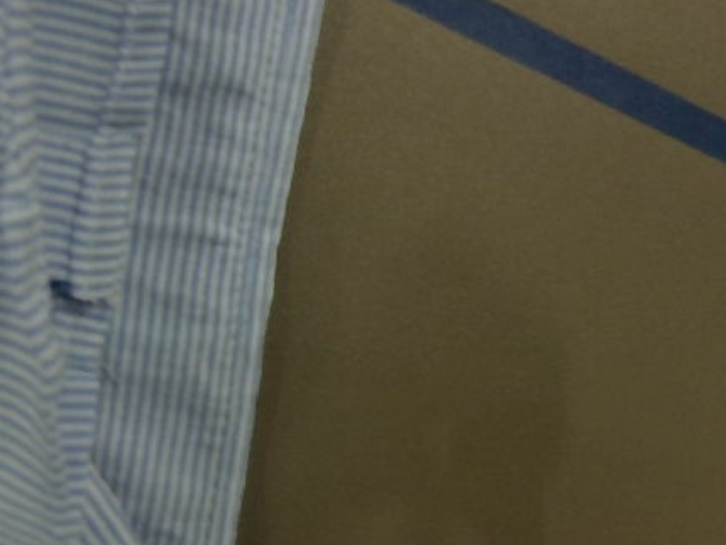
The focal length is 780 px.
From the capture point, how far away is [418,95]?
17.3cm

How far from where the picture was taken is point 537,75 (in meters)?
0.181

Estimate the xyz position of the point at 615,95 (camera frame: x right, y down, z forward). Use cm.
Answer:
(6.0, -4.2, 18.8)

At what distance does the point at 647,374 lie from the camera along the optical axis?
193 mm

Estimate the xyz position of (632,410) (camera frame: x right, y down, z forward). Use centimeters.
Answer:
(6.7, 3.4, 19.2)

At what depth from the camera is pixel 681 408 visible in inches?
7.73

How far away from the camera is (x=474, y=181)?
0.178 meters

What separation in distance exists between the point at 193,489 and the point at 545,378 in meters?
0.085

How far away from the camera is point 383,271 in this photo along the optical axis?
17.1cm

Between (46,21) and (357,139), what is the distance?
64 millimetres

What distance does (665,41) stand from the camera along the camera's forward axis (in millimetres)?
192

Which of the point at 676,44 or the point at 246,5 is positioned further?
the point at 676,44

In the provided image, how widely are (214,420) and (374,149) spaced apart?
6.6 cm

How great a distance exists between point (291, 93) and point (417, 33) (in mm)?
34

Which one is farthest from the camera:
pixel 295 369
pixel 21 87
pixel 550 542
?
pixel 550 542

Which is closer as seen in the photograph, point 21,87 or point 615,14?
point 21,87

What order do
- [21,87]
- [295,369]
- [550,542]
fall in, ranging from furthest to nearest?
[550,542] → [295,369] → [21,87]

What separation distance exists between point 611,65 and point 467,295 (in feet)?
0.216

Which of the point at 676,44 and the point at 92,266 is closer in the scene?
the point at 92,266

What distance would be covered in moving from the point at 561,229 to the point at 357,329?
5.5cm

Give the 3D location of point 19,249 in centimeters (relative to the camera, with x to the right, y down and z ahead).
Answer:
(-6.2, -0.4, 14.2)

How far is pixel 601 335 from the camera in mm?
189

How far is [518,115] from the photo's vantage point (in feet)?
0.592
